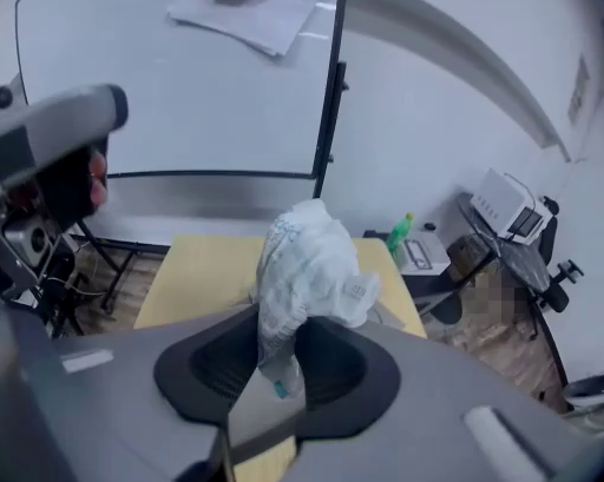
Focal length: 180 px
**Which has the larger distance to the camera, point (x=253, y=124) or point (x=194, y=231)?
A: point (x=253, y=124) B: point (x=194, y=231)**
B

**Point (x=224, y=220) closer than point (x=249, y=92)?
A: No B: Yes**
A

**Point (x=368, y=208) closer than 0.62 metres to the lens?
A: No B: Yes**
A

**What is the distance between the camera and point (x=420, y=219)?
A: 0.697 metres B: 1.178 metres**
B

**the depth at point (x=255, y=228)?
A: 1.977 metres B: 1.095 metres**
B

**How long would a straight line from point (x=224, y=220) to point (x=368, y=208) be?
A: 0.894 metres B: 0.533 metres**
A

